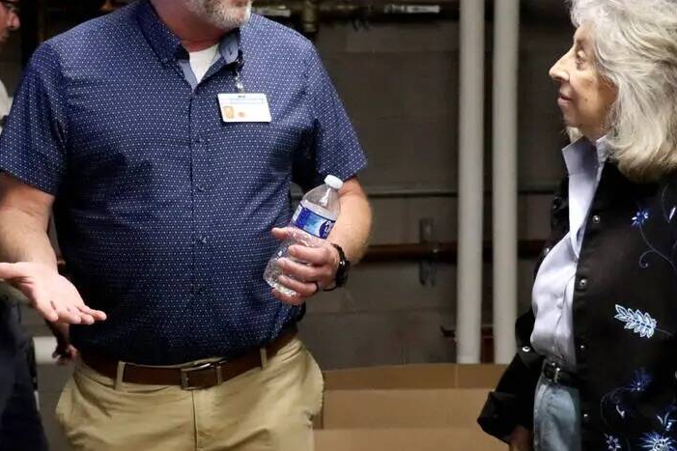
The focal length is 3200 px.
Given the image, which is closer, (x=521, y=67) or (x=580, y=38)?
(x=580, y=38)

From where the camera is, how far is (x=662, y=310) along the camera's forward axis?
450cm

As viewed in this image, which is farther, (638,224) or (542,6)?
(542,6)

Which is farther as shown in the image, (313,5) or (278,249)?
(313,5)

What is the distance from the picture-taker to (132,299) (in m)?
5.01

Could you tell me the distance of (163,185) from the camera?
5.00m

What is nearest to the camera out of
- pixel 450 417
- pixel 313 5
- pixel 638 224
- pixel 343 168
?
pixel 638 224

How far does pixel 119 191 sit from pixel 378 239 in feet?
13.2

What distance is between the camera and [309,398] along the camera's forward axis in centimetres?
530

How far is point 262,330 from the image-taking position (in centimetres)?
511

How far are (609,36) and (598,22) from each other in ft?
0.16

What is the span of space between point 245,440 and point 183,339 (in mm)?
209

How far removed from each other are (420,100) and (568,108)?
4254 mm

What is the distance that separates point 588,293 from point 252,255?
707 mm

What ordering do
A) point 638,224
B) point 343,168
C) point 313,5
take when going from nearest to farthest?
point 638,224 < point 343,168 < point 313,5

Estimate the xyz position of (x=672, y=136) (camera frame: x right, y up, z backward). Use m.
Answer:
(0.47, 0.13, -4.52)

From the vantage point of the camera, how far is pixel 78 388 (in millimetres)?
5204

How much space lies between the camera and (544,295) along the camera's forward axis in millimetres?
4779

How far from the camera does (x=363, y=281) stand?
903 centimetres

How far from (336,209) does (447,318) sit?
12.4ft

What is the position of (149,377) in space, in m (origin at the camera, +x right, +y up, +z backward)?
(-0.30, -0.24, -5.05)

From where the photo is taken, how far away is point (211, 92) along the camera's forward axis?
16.7ft

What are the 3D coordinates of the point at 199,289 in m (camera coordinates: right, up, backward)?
(-0.22, -0.10, -4.99)
